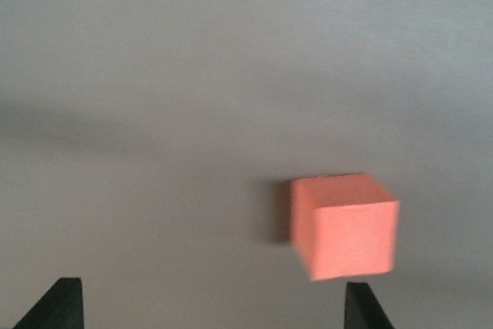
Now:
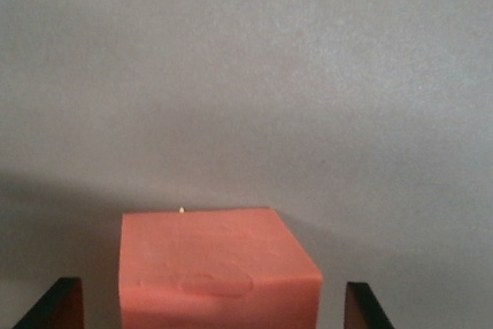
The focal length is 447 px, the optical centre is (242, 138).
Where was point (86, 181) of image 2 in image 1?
[280, 164]
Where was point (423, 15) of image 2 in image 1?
[443, 73]
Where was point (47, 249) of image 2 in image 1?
[262, 196]
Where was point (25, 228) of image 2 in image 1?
[253, 187]
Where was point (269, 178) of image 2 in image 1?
[365, 159]
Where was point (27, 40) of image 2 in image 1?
[256, 103]
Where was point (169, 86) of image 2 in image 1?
[319, 118]
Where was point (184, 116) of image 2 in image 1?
[325, 131]
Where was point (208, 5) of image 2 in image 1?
[337, 79]
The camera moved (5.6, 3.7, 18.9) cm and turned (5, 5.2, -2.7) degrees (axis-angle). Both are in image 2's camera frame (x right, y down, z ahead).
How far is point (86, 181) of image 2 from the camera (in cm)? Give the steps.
In image 1: (280, 164)
Lens distortion: small
With the camera's turn undone = (280, 164) rotated by (-5, -5.2, 2.7) degrees = (237, 204)
Parallax in x = 237 − 86 = 151 px
Pixels from centre = 237 − 242 = -5 px
Depth = (focal length × move right − pixels from centre × move ahead) ÷ parallax = (447 × 5.6 − (-5) × 18.9) ÷ 151 = (2503.2 − (-94.5)) ÷ 151 = 2597.7 ÷ 151 = 17.2 cm
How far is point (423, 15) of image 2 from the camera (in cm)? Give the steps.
In image 1: (443, 73)
Lens distortion: small
With the camera's turn undone = (443, 73) rotated by (-5, -5.2, 2.7) degrees = (396, 122)
Parallax in y = 122 − 15 = 107 px
Pixels from centre = 122 − 138 = -16 px
Depth = (focal length × move down − pixels from centre × move ahead) ÷ parallax = (447 × 3.7 − (-16) × 18.9) ÷ 107 = (1653.9 − (-302.4)) ÷ 107 = 1956.3 ÷ 107 = 18.3 cm
